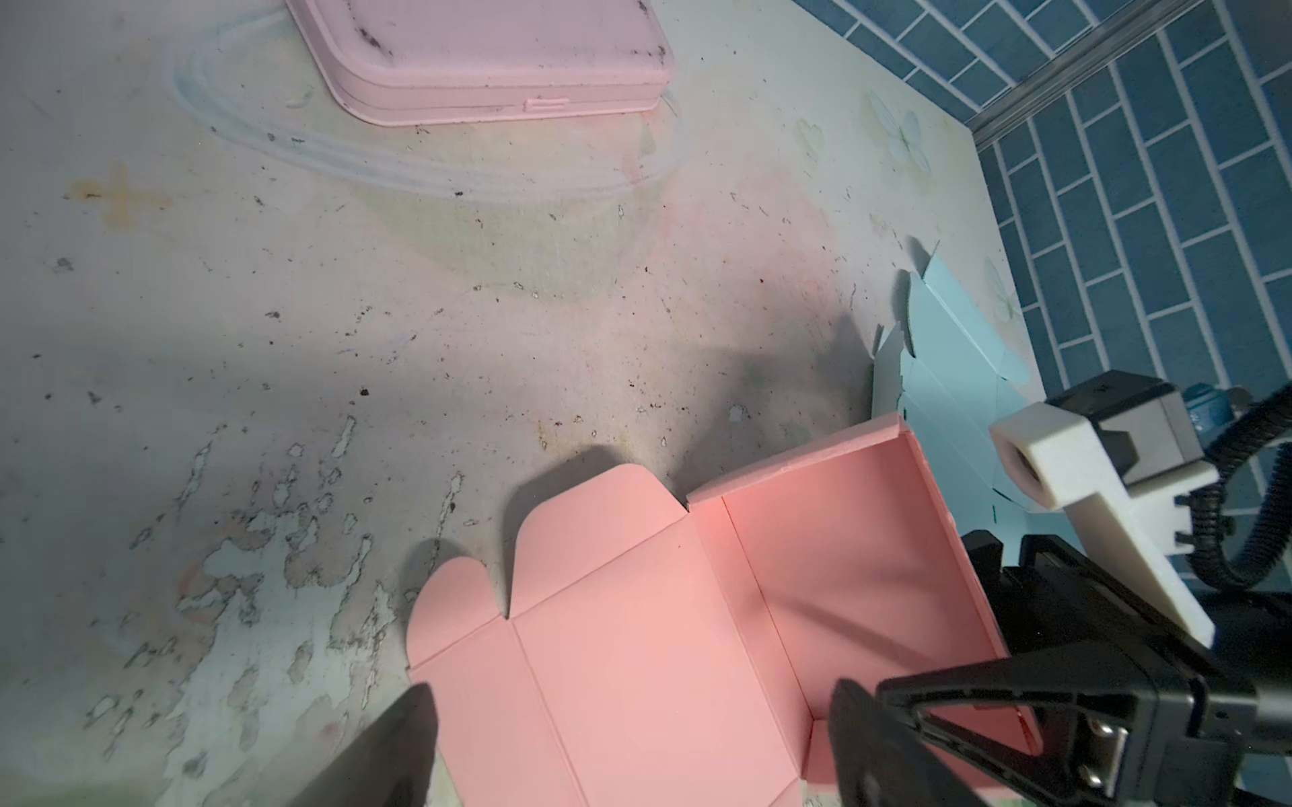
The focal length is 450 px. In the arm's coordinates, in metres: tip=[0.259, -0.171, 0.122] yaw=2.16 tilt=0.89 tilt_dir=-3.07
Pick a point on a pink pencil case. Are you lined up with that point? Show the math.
Pink pencil case: at (433, 60)
Going straight down, the gripper lands at: (481, 642)
Error right in the image ≈ -0.048 m
Error up in the image ≈ 0.232 m
Image right, in the arm's axes = (cos(yaw), sin(yaw)) = (cos(2.16), sin(2.16)) = (-0.556, 0.831)
Image up, in the arm's axes = (-sin(yaw), cos(yaw)) = (-0.831, -0.556)
Move = error right * image right + error up * image up = -0.048 * (-0.556, 0.831) + 0.232 * (-0.831, -0.556) = (-0.166, -0.169) m
Target = tip + move = (0.259, -0.171) + (-0.166, -0.169) = (0.093, -0.340) m
Distance to move = sqrt((-0.166)^2 + (-0.169)^2) = 0.237 m
Lined up (within 0.02 m)? 0.237 >= 0.02, so no
